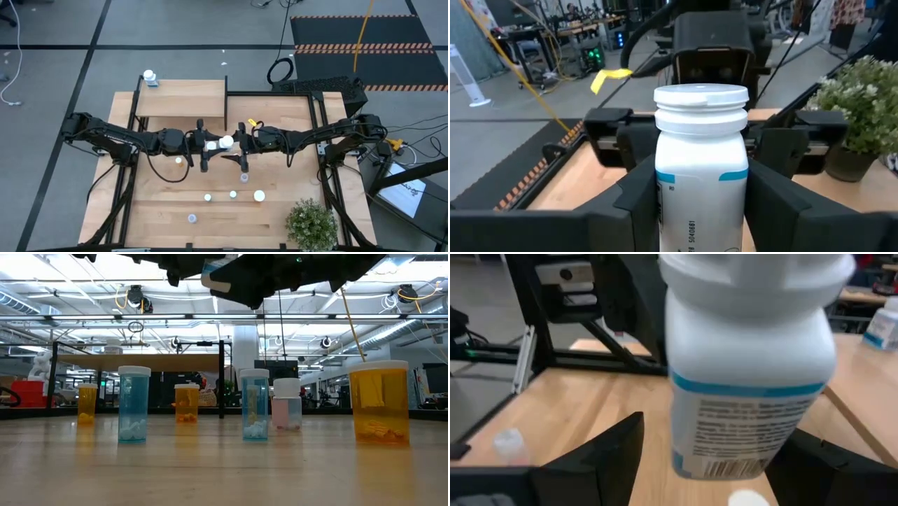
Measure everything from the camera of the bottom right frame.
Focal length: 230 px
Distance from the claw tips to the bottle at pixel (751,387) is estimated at 0.062 metres.
